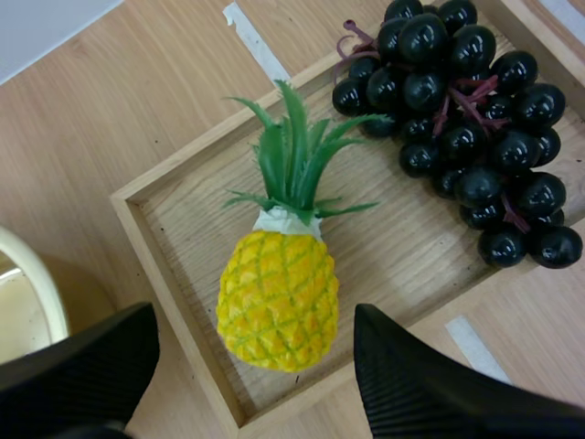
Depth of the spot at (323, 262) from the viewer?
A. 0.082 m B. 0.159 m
B.

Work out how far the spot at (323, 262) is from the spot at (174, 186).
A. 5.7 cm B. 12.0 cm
B.

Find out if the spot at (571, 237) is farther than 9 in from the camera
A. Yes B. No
B.

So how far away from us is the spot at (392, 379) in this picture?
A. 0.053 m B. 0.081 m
B.

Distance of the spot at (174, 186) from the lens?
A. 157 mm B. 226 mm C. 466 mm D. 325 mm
B.

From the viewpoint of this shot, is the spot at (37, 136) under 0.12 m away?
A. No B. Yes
A.

